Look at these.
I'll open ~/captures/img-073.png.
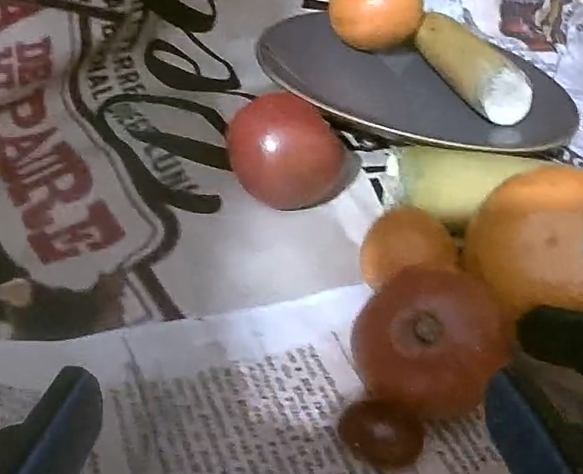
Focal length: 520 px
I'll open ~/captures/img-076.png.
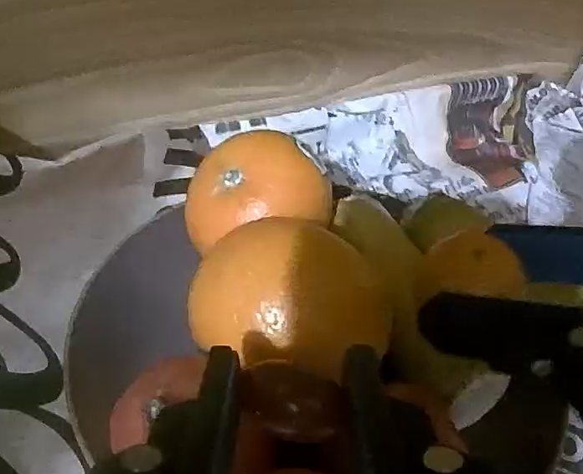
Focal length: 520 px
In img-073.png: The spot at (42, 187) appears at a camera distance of 20.6 cm.
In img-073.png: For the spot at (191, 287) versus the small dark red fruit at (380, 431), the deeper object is the spot at (191, 287).
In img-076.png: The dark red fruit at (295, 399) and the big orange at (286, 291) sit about 3.3 cm from each other.
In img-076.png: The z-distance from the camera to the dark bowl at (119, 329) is 18.9 cm.
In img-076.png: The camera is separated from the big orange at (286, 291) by 14.3 cm.
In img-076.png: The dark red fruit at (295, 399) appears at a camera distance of 12.3 cm.
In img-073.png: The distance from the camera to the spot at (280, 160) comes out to 19.9 cm.
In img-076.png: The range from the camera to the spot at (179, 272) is 21.7 cm.
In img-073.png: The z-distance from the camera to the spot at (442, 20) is 30.6 cm.
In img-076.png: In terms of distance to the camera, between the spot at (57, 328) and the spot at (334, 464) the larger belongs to the spot at (57, 328).
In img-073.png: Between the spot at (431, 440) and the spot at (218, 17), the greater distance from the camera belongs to the spot at (218, 17).
